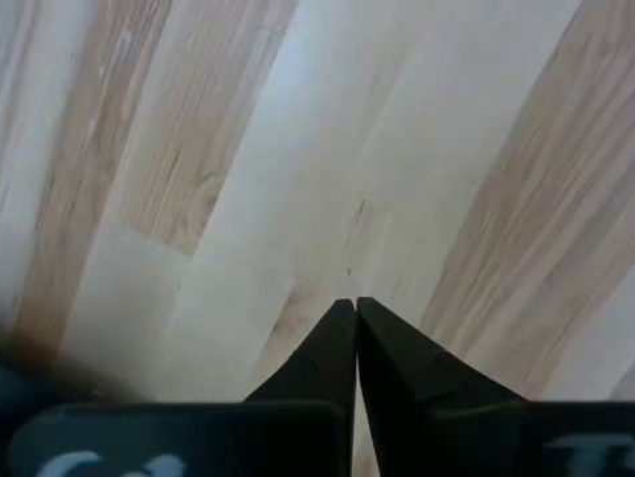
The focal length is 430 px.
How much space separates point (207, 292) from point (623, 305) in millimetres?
168

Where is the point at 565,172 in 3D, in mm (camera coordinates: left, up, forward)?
(-90, 24, 156)

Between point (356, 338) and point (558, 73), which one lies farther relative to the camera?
point (558, 73)

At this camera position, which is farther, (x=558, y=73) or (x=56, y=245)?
(x=56, y=245)

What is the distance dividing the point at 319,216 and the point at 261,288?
40 millimetres

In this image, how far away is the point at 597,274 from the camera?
0.163 meters

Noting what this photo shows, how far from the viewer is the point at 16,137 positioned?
0.591 feet

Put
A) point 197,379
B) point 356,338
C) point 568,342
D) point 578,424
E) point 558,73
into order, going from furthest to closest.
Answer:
point 197,379 > point 568,342 > point 558,73 > point 356,338 > point 578,424

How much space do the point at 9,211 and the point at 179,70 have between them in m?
0.102

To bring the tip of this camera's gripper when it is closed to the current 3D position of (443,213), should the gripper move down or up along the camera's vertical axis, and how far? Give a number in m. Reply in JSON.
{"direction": "up", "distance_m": 0.030}

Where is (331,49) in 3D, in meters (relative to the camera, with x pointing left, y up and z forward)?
(-0.005, 0.069, 0.156)

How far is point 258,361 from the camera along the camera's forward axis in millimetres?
190

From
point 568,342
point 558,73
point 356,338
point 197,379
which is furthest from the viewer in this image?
point 197,379

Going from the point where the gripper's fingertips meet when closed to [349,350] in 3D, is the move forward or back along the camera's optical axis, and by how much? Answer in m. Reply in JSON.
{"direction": "back", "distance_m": 0.034}

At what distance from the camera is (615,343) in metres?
0.169

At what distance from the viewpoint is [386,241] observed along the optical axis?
0.559 feet

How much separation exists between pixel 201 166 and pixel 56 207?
71 millimetres

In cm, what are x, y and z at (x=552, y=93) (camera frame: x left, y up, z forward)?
(-8.2, 5.1, 15.1)

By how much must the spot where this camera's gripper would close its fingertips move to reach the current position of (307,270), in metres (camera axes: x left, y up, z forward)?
(0.013, 0.007, 0.068)

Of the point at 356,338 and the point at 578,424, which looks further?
the point at 356,338

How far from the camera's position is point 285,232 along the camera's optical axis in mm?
175

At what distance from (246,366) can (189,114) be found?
0.361 ft

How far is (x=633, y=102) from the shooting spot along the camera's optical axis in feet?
0.486

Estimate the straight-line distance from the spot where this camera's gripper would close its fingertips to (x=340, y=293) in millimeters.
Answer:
68

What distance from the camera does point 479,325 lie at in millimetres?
174

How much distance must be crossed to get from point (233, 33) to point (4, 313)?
169 mm

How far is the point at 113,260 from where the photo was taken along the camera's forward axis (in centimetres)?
18.8
